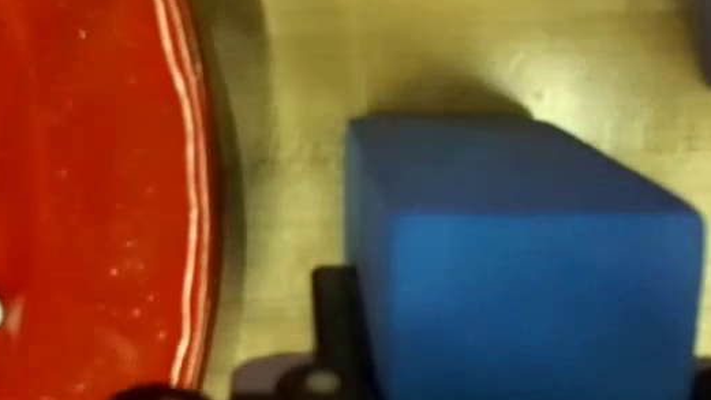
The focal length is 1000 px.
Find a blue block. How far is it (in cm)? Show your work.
Location: (524, 250)
Opposite edges: (371, 340), (693, 345)
Apparent size = √((693 - 371)² + (345 - 340)²) = 322 px
True size ≈ 3.9 cm
Depth = focal length × true size / apparent size = 1000 × 3.9 / 322 = 12.1 cm
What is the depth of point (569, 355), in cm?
12.2
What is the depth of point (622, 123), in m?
0.187
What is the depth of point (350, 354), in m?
0.135
